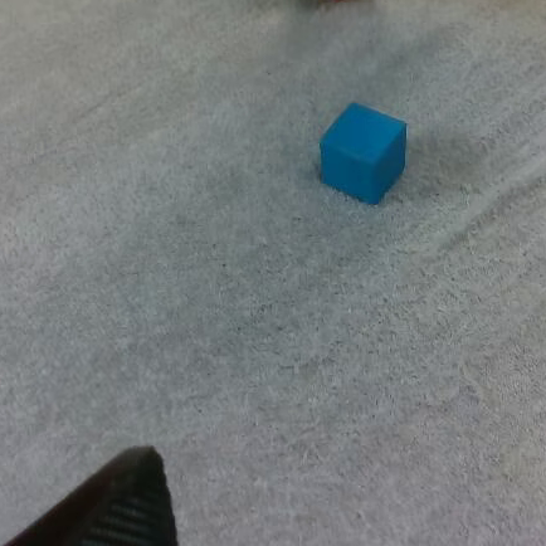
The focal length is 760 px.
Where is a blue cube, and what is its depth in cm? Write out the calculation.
Position in the image: (362, 149)
Endpoints: (345, 191), (381, 114)
Span in the image = √((381 − 345)² + (191 − 114)²) = 85 px
True span ≈ 5.3 cm
Depth = focal length × true span / span in the image = 760 × 5.3 / 85 = 47.4 cm
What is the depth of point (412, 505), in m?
0.372
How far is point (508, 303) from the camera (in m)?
0.439
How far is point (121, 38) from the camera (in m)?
0.570
